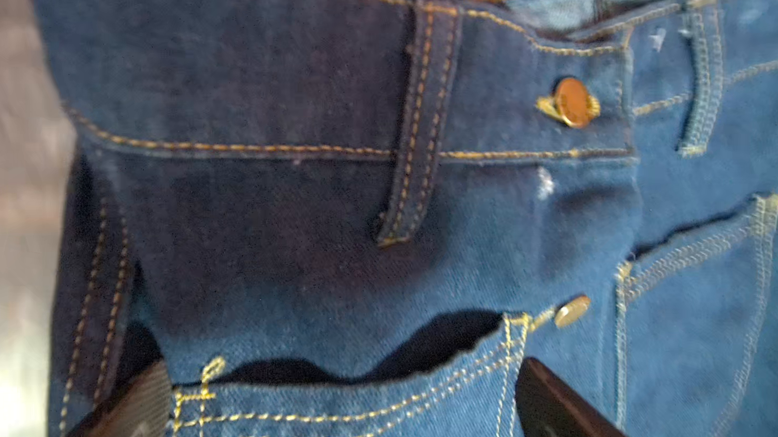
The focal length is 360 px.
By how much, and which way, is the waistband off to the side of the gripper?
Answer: 2.7 centimeters left
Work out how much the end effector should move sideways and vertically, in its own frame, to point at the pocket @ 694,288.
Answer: 17.8 centimeters right, then 3.8 centimeters down
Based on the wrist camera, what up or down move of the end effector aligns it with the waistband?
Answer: 7.5 centimeters up
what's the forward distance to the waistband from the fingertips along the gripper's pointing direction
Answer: around 2.9 centimeters
